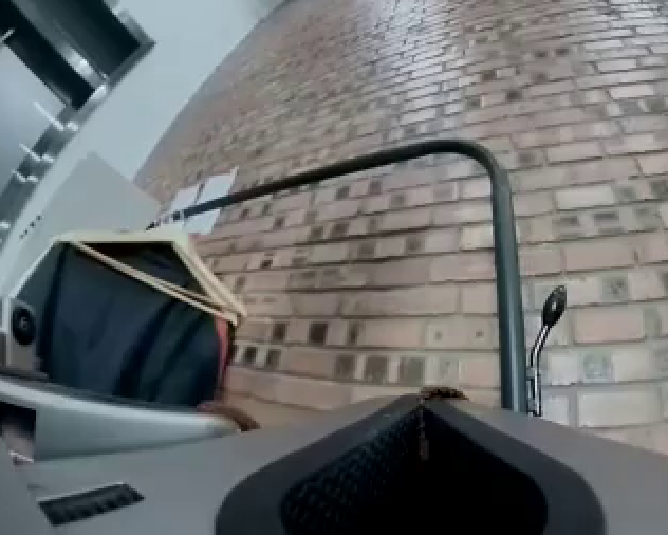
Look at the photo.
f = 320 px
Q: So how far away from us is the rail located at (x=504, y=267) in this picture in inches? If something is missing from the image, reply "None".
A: Roughly 11.3 inches from the viewpoint.
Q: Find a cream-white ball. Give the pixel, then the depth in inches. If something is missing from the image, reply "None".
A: None
